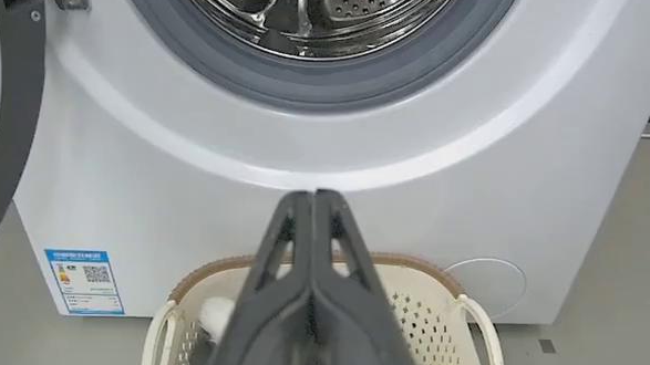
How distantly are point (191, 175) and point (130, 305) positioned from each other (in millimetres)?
217

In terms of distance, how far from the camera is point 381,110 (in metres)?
0.498

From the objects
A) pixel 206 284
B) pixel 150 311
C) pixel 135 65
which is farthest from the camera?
pixel 150 311

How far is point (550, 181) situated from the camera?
20.63 inches

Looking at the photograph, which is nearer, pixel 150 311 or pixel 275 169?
pixel 275 169

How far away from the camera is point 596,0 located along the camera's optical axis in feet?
1.421

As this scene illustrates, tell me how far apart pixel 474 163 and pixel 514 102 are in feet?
0.218

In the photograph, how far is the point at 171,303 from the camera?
20.14 inches

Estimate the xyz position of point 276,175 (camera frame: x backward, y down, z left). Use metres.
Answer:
(-0.532, -0.006, 0.049)

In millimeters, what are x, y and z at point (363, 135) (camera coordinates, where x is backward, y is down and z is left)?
(-513, -44, -36)

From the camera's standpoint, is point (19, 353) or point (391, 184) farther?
point (19, 353)

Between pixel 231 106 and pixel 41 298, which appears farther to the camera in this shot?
pixel 41 298

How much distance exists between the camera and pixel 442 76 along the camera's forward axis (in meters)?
0.481

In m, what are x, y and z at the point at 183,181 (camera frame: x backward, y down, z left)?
(-0.525, 0.000, 0.138)

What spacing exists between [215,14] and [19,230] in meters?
0.536

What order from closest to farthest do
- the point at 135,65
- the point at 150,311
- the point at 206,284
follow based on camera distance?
the point at 135,65 → the point at 206,284 → the point at 150,311

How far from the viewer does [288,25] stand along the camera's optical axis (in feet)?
1.621

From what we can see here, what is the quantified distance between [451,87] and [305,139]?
14.3cm

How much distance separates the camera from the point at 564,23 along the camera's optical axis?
44.6 cm

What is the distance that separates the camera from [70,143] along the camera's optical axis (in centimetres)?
49.9

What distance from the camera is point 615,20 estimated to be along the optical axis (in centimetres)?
42.5

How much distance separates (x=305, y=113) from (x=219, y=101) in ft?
0.259

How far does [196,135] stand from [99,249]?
0.592ft
